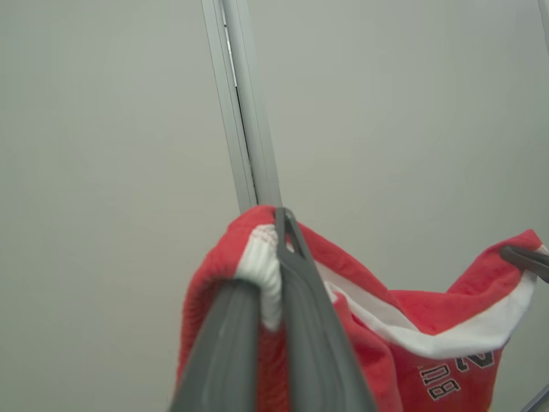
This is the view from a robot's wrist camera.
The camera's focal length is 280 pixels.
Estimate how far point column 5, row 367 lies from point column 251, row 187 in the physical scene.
Around 0.342 m, point to point.
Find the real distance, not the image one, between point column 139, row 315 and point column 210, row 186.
Roughly 0.181 m.
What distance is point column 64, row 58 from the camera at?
About 0.325 m from the camera.
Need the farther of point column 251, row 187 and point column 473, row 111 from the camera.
I'd go with point column 473, row 111.
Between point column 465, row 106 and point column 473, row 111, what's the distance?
The distance is about 0.029 m.
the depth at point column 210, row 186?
The camera is 0.383 m from point column 210, row 186.
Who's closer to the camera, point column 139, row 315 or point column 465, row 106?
Point column 139, row 315 is closer.
